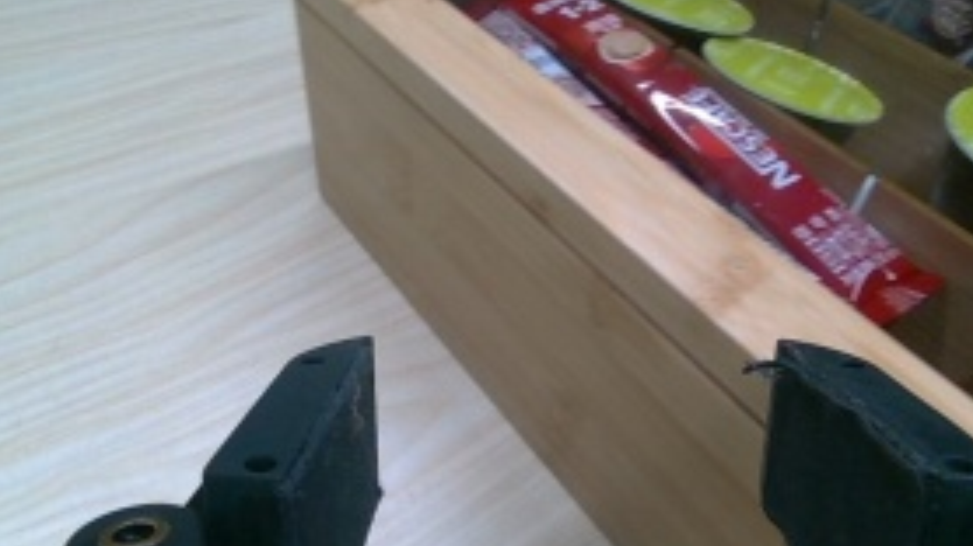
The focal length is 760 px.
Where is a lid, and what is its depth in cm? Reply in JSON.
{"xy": [764, 68], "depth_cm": 21.2}
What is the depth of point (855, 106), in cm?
20.8
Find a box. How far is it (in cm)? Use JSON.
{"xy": [600, 295], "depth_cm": 15.4}
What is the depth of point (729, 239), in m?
0.143
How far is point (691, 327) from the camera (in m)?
0.135
